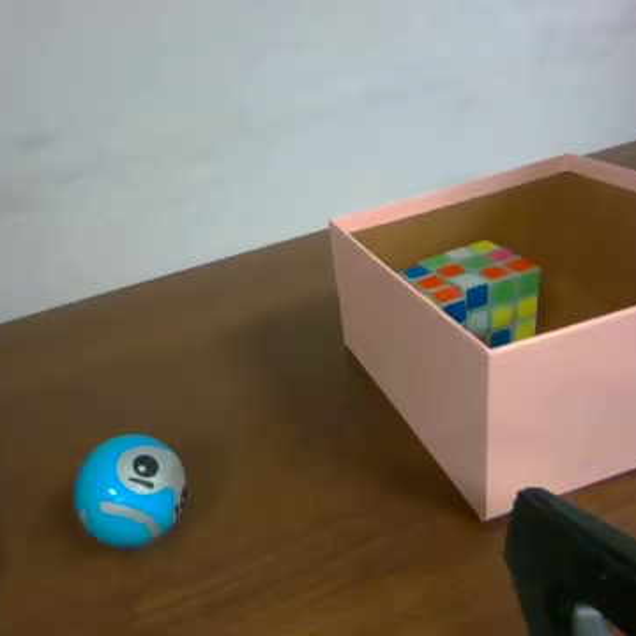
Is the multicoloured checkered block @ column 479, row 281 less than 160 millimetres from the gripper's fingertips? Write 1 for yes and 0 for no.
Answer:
0
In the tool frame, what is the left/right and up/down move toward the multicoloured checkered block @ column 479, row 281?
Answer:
right by 154 millimetres; down by 68 millimetres
